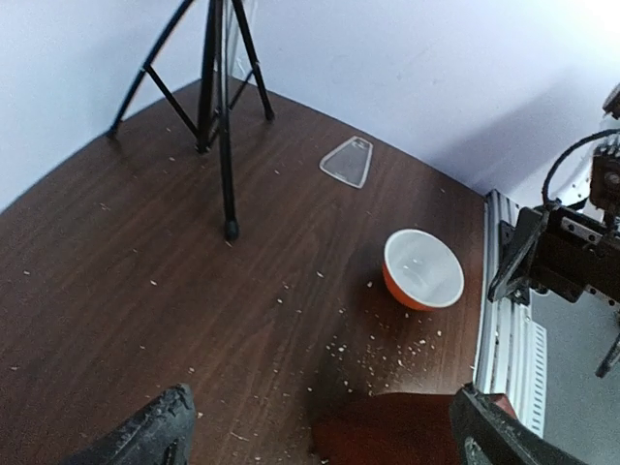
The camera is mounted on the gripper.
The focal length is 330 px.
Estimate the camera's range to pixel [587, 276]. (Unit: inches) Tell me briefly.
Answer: The camera is separated from pixel [587, 276] by 7.8 inches.
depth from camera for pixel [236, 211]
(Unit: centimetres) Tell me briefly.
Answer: The estimated depth of pixel [236, 211] from the camera is 44.3 centimetres.
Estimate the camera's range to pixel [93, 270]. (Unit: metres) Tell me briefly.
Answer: The camera is separated from pixel [93, 270] by 0.326 metres.
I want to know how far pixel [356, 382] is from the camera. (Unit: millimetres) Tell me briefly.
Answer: The camera sees pixel [356, 382] at a depth of 339 millimetres.
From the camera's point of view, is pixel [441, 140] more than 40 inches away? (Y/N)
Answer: N.
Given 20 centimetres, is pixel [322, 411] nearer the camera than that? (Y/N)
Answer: N.
